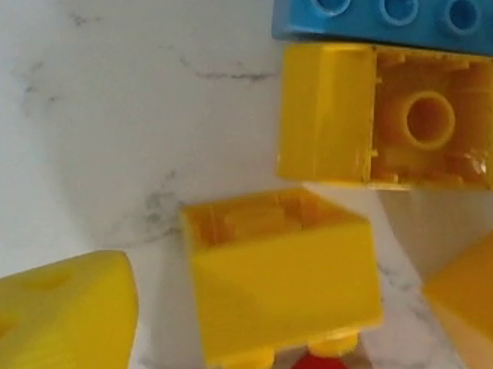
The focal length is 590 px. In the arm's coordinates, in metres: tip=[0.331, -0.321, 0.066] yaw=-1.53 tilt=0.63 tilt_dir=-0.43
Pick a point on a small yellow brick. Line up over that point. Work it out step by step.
Small yellow brick: pixel (279, 277)
Spot straight below the gripper: (313, 276)
Gap right in the picture ≈ -0.006 m
Gap up in the picture ≈ 0.000 m
Picture right, in the arm's axes = (cos(yaw), sin(yaw)) = (cos(-1.53), sin(-1.53)) = (0.041, -0.999)
Picture up, in the arm's axes = (-sin(yaw), cos(yaw)) = (0.999, 0.041)
Move = gap right × picture right + gap up × picture up = -0.006 × (0.041, -0.999) + 0.000 × (0.999, 0.041) = (0.000, 0.006) m
Goal = tip + move = (0.331, -0.321) + (0.000, 0.006) = (0.331, -0.315) m
Distance to move = √(0.000² + 0.006²) = 0.006 m
Lined up before the move (within 0.02 m)? 0.006 < 0.02, so yes
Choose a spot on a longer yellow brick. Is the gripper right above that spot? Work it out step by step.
Longer yellow brick: pixel (398, 116)
Spot straight below the gripper: (313, 276)
Gap right in the picture ≈ 0.028 m
Gap up in the picture ≈ 0.028 m
Picture right, in the arm's axes = (cos(yaw), sin(yaw)) = (cos(-1.53), sin(-1.53)) = (0.041, -0.999)
Picture up, in the arm's axes = (-sin(yaw), cos(yaw)) = (0.999, 0.041)
Move = gap right × picture right + gap up × picture up = 0.028 × (0.041, -0.999) + 0.028 × (0.999, 0.041) = (0.029, -0.027) m
Goal = tip + move = (0.331, -0.321) + (0.029, -0.027) = (0.360, -0.348) m
Distance to move = √(0.029² + (-0.027)²) = 0.040 m
Lined up (within 0.02 m)? 0.040 ≥ 0.02, so no
